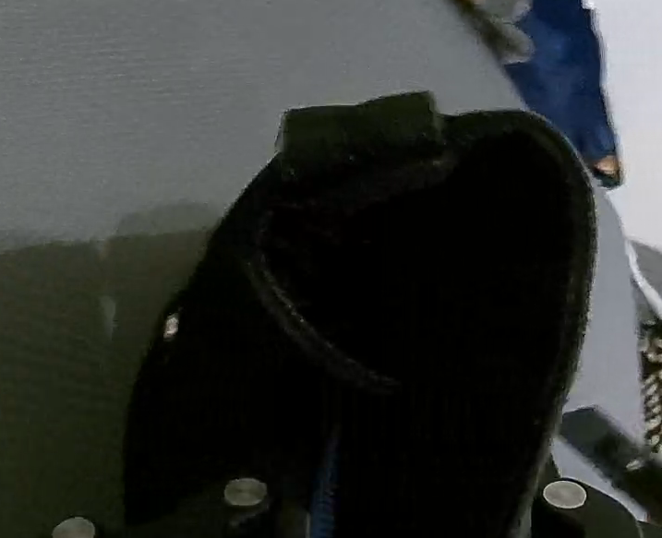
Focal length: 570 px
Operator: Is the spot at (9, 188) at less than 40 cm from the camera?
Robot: yes
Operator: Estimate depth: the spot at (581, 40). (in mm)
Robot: 590 mm
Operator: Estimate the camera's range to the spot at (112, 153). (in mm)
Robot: 222 mm
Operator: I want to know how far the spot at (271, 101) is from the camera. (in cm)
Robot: 30.4 cm
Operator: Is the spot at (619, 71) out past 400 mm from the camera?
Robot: yes
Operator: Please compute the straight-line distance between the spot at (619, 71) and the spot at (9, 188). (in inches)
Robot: 31.2 in
